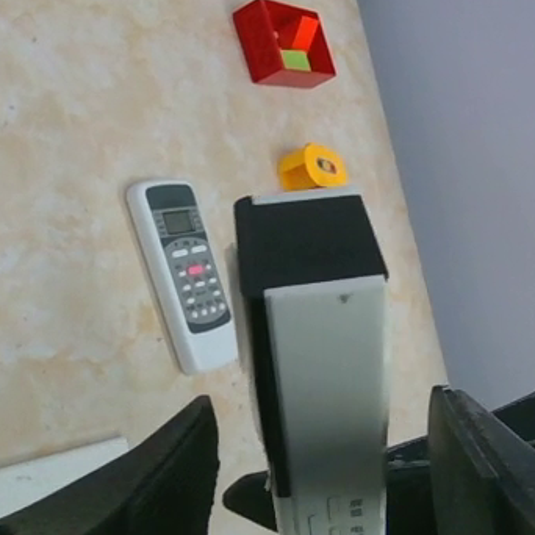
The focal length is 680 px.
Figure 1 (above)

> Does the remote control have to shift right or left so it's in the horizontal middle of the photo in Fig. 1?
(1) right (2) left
1
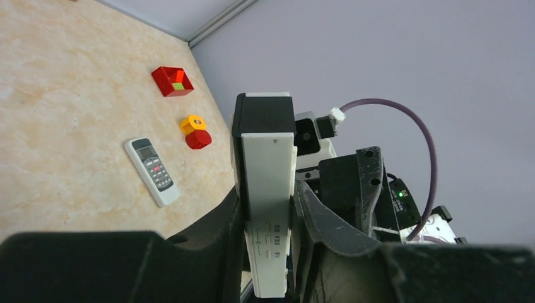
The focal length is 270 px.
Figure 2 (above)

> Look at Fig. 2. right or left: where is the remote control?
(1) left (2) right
1
